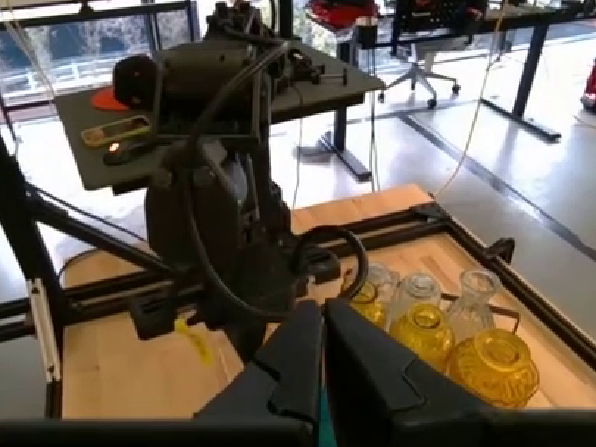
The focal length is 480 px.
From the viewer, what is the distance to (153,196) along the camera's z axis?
0.955 feet

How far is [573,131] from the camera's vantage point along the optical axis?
10.842ft

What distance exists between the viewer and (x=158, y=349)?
0.72 meters

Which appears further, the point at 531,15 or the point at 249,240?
the point at 531,15

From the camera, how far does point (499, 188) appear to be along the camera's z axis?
8.981ft

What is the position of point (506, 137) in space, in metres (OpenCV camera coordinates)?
(1.390, -0.573, 3.272)

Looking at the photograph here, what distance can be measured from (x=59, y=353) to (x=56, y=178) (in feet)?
7.75

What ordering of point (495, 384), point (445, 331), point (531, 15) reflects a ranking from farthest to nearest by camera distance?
point (531, 15), point (445, 331), point (495, 384)

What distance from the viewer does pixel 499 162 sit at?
299.1 cm

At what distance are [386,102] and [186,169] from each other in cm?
372.4

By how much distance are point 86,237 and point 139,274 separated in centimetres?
16.4

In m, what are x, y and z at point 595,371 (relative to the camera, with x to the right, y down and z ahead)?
(0.419, 0.210, 0.686)

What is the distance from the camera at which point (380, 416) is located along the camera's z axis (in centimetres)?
6.3

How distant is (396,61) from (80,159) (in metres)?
3.30

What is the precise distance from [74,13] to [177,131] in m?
3.17

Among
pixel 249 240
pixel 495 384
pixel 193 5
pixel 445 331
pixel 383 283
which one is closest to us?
pixel 249 240

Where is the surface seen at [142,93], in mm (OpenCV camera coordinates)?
(-440, -366, 1333)

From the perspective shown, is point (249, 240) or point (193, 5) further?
point (193, 5)

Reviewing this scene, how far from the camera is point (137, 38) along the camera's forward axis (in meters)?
3.41

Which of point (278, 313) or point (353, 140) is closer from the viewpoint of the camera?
point (278, 313)

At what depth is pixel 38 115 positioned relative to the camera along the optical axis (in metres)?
3.41

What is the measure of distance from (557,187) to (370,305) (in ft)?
8.78

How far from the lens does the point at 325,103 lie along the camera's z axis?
3.939ft
